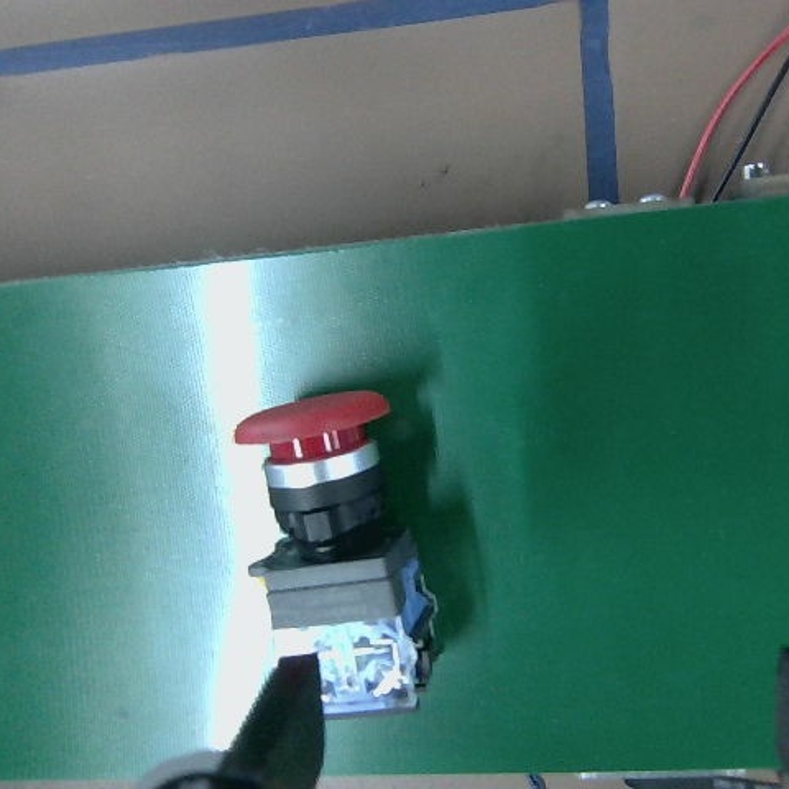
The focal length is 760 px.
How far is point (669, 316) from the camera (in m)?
0.200
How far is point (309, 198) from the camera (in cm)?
28.1
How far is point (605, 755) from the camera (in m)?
0.210
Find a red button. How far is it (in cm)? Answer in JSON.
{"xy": [311, 428], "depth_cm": 18.6}
